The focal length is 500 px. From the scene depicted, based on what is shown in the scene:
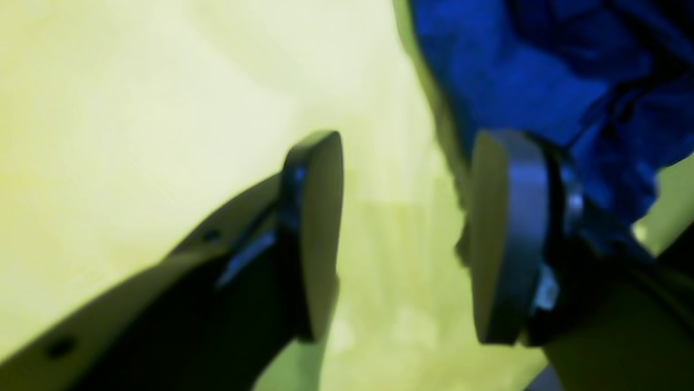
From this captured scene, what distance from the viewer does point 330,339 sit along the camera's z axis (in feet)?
0.61

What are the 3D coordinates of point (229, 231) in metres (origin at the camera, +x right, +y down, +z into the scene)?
(-0.019, 0.006, 0.087)

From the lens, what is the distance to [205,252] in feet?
0.27

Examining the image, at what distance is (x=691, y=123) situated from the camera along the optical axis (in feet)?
0.72

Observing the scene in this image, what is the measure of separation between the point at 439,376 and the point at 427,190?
78mm

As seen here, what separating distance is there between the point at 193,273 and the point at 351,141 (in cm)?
12.4

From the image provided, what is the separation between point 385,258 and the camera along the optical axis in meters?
0.20

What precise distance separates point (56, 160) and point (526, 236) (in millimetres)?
135

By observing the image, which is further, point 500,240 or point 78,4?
point 78,4

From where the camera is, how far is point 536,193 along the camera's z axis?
83 mm

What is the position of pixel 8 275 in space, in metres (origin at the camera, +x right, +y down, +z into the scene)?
(-0.091, 0.022, 0.150)

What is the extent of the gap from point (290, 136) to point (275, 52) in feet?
0.10

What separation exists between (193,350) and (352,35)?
0.15m

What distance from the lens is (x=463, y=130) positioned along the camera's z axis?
20.5 cm

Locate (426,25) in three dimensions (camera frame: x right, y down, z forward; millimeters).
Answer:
(33, -70, 200)

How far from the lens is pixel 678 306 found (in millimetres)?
60

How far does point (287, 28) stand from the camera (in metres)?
0.18

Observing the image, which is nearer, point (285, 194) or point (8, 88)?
point (285, 194)

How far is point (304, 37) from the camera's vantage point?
18.7 centimetres

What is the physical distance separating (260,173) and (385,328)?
7.7 cm
